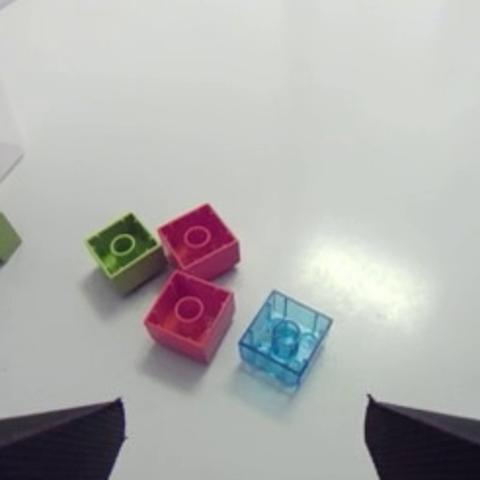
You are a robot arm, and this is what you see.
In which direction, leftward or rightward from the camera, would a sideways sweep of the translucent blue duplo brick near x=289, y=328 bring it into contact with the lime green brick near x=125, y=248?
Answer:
leftward
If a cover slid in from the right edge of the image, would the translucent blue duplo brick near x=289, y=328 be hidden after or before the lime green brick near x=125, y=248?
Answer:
before
